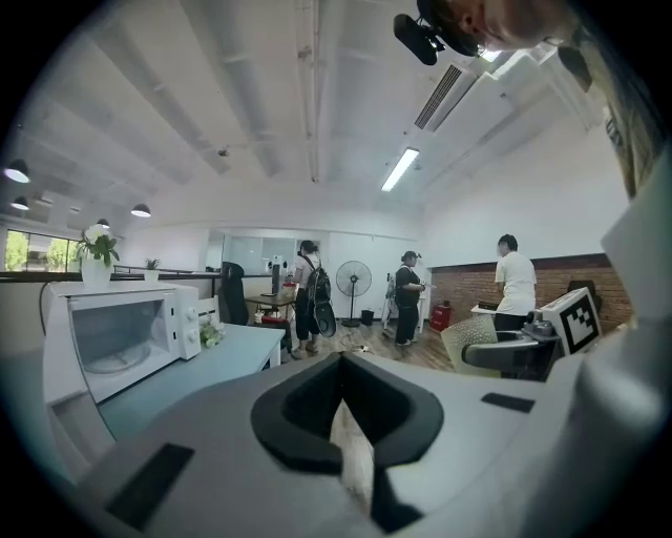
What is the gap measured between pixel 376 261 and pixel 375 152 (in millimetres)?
2295

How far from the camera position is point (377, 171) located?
3.094 metres

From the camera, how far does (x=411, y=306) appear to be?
2.385 metres

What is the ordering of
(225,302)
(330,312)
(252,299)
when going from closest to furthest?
(225,302), (252,299), (330,312)

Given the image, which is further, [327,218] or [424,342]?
[327,218]

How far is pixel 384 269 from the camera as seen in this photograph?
3.658 meters

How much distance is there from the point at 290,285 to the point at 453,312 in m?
3.268

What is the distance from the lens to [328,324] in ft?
6.594

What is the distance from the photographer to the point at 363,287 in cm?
344.4

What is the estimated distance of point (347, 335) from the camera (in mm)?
2759

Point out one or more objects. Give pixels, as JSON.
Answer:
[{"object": "microwave", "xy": [116, 336]}]

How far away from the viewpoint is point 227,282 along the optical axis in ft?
4.091

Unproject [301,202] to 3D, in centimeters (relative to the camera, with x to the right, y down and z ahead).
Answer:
(-87.3, -165.4, 359.8)

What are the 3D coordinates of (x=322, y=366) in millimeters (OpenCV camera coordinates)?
(-9, 58, 88)

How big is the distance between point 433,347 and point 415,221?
2.986 meters

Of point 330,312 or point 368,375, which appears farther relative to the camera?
point 330,312

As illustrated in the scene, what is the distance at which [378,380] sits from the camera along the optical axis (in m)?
0.067

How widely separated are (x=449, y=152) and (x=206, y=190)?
5.738 meters
